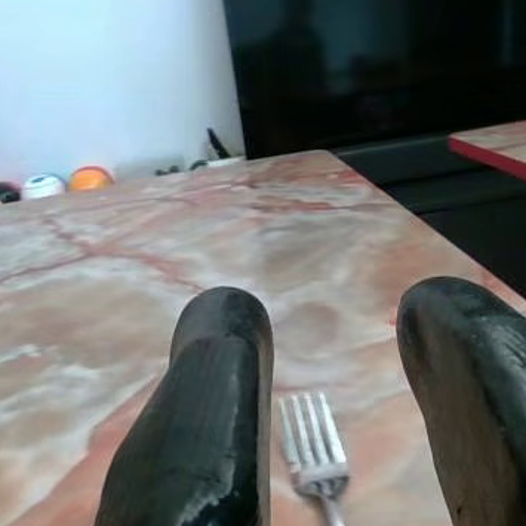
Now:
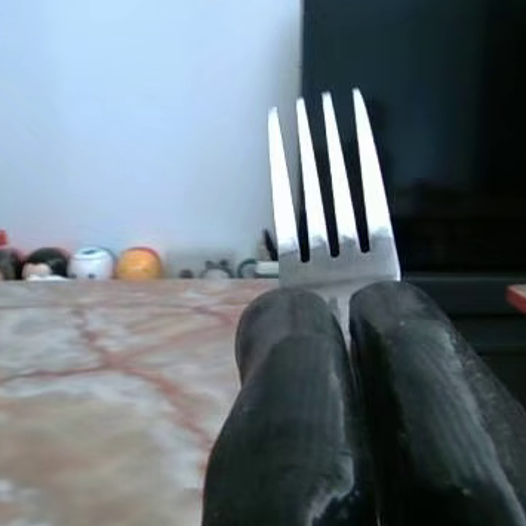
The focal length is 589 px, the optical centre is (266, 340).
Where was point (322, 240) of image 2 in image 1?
moved
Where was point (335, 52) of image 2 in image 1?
out of view
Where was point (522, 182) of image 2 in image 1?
[449, 36]
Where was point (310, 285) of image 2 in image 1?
moved
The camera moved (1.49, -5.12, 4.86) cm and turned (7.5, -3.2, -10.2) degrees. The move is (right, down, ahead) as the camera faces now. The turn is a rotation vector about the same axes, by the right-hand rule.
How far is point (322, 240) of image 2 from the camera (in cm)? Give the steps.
Match in image 1: it moved, so can't triangulate
Estimated depth ≈ 11.0 cm
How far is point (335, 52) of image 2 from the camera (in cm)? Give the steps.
Match in image 1: out of view, so can't triangulate
Estimated depth ≈ 87.4 cm
